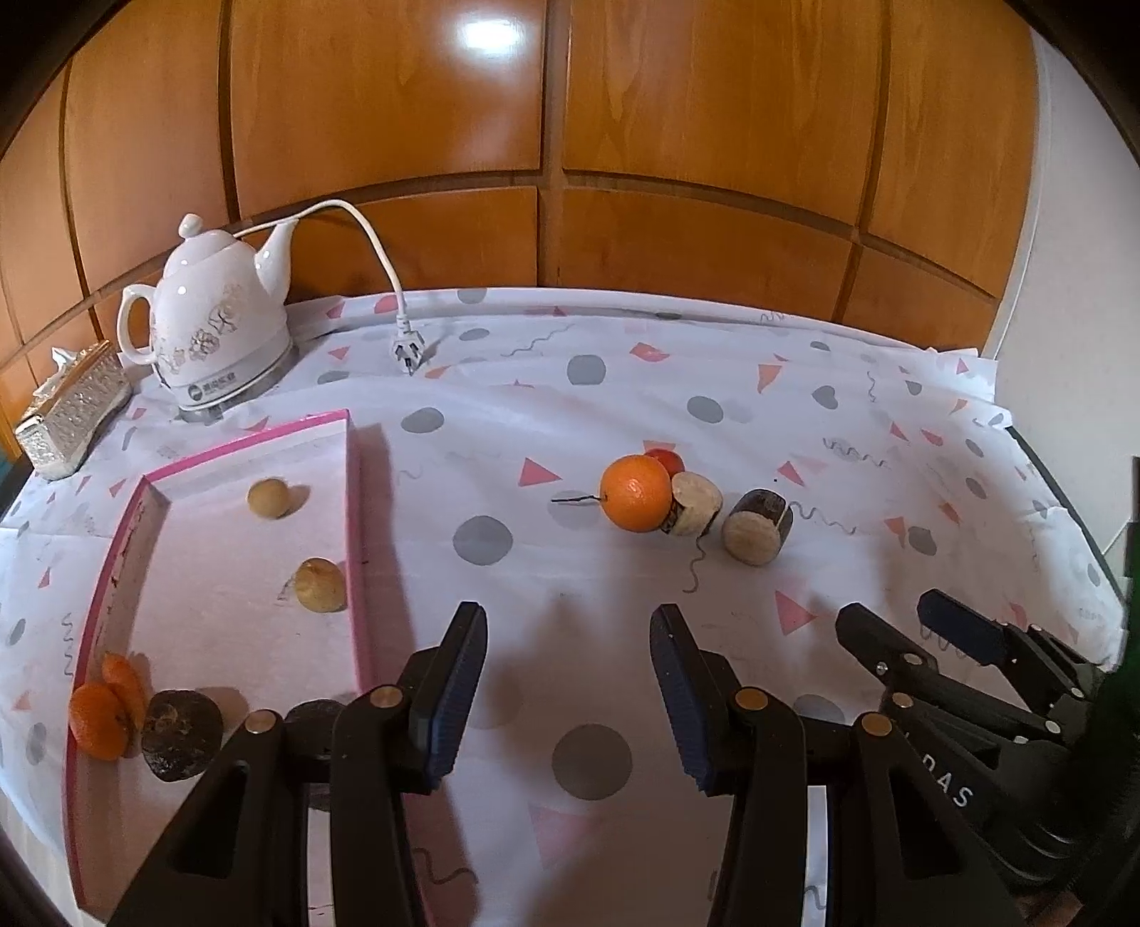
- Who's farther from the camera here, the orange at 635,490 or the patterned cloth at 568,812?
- the orange
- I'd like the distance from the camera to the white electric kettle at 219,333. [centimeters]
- ~27.7 centimeters
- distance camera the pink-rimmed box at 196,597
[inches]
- ~7.1 inches
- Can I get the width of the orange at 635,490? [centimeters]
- ~3.8 centimeters
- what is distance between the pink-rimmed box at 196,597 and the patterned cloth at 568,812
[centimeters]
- ~22.6 centimeters
